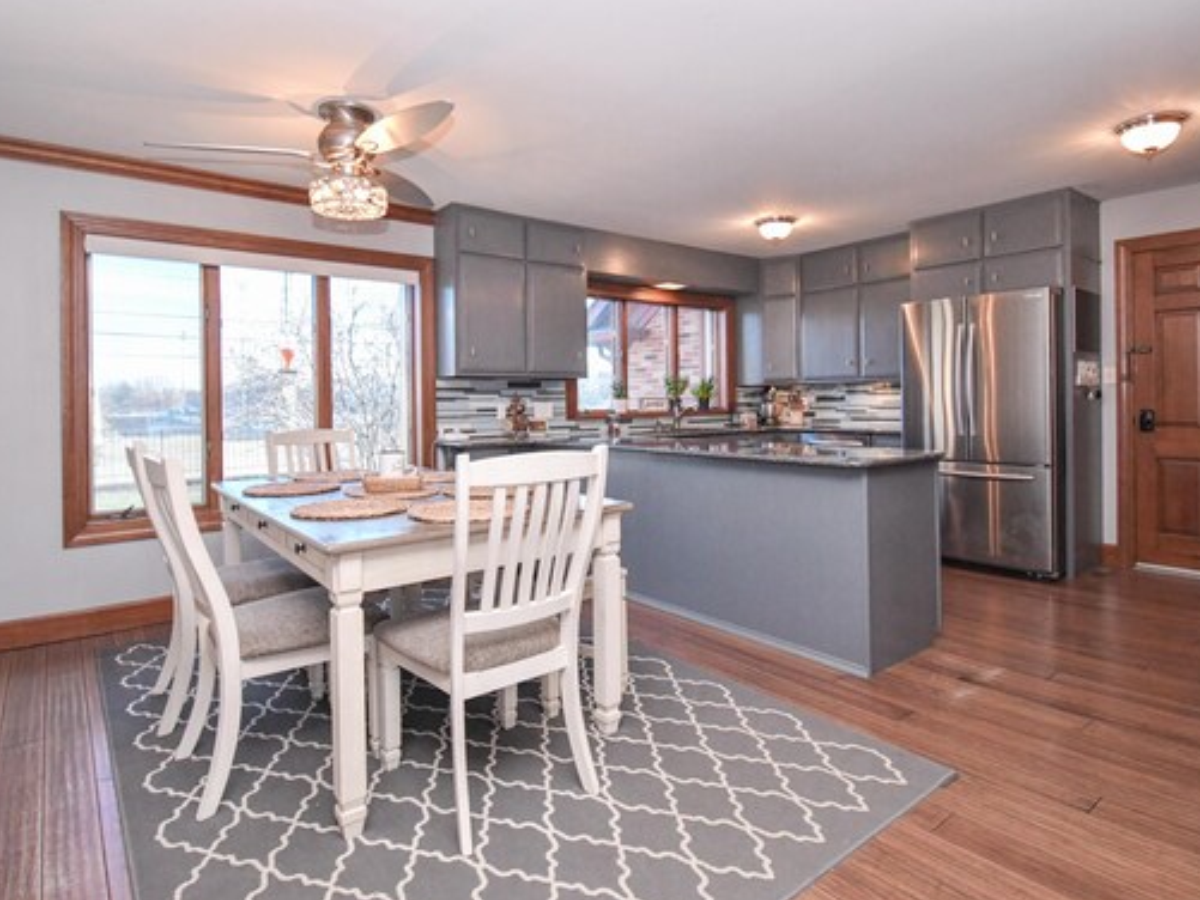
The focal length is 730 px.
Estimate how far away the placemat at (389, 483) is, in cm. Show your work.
Edges: (361, 485), (424, 484)
Physical span ~ 22.8 cm
Span in pixels = sqrt((424 - 361)**2 + (485 - 484)**2) = 63 px
Depth = focal length * physical span / span in pixels = 730 * 22.8 / 63 = 264.2 cm
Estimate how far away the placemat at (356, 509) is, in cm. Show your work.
Edges: (291, 511), (406, 506)
Physical span ~ 36.5 cm
Span in pixels = sqrt((406 - 291)**2 + (511 - 506)**2) = 115 px
Depth = focal length * physical span / span in pixels = 730 * 36.5 / 115 = 231.7 cm
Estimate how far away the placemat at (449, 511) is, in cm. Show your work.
Edges: (406, 512), (492, 511)
Physical span ~ 25.9 cm
Span in pixels = sqrt((492 - 406)**2 + (512 - 511)**2) = 86 px
Depth = focal length * physical span / span in pixels = 730 * 25.9 / 86 = 219.8 cm
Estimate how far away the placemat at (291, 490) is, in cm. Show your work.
Edges: (243, 490), (340, 486)
Physical span ~ 37.2 cm
Span in pixels = sqrt((340 - 243)**2 + (490 - 486)**2) = 97 px
Depth = focal length * physical span / span in pixels = 730 * 37.2 / 97 = 280.0 cm
